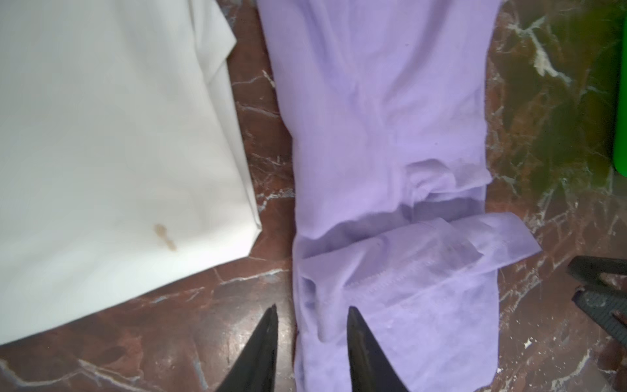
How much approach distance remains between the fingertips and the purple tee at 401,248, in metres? 0.050 metres
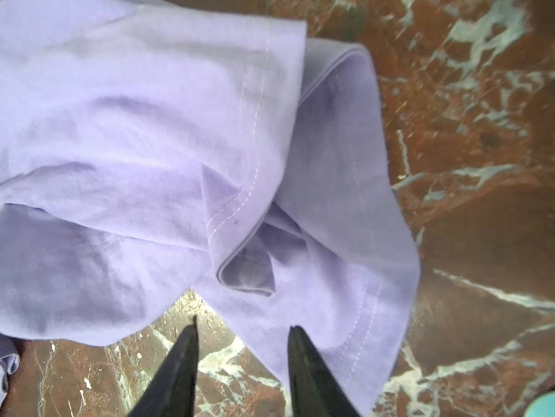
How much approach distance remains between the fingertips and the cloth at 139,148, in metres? 0.070 metres
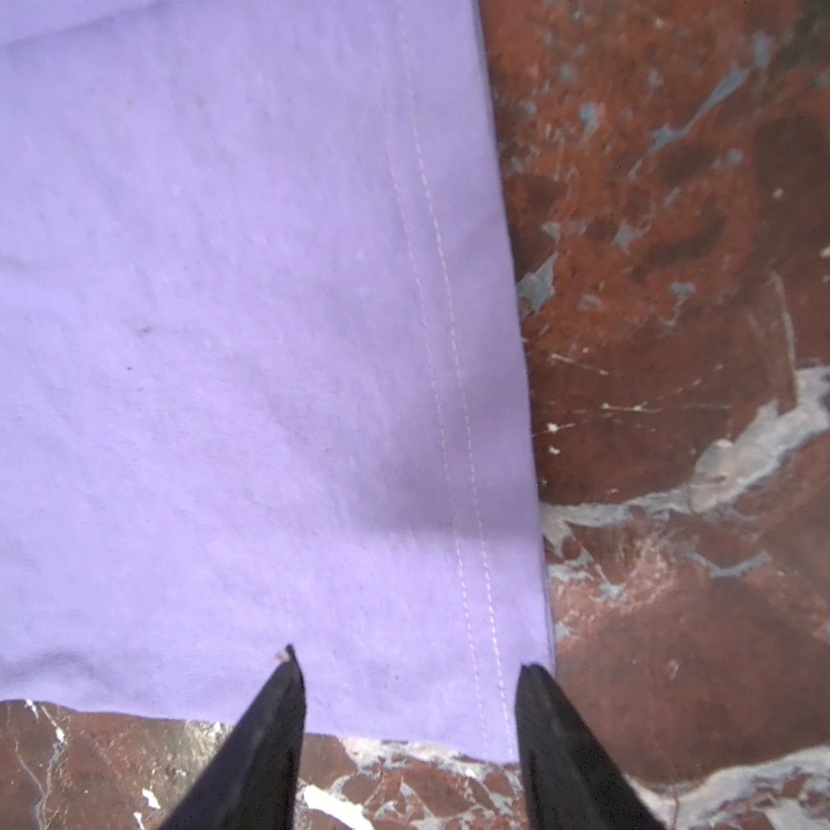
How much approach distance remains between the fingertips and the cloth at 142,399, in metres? 0.058 metres
